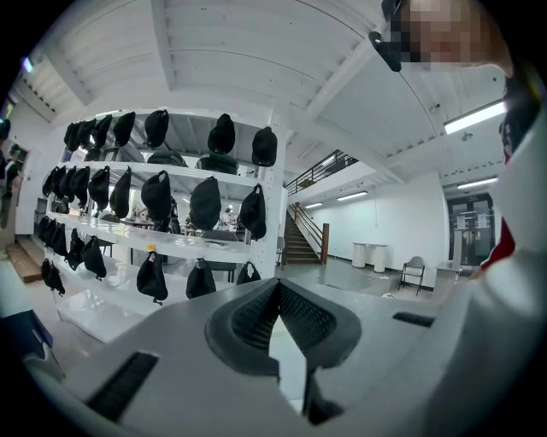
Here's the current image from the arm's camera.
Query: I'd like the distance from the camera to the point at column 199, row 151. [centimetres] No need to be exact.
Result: I'd say 105 centimetres.
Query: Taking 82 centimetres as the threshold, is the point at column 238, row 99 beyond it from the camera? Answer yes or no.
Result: Yes
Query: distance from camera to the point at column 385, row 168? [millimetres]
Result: About 2099 millimetres from the camera.
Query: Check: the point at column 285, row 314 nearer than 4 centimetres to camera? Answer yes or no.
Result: No
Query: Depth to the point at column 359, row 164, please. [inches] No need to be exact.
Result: Approximately 108 inches.
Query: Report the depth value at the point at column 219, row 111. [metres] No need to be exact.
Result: Its depth is about 1.31 metres.
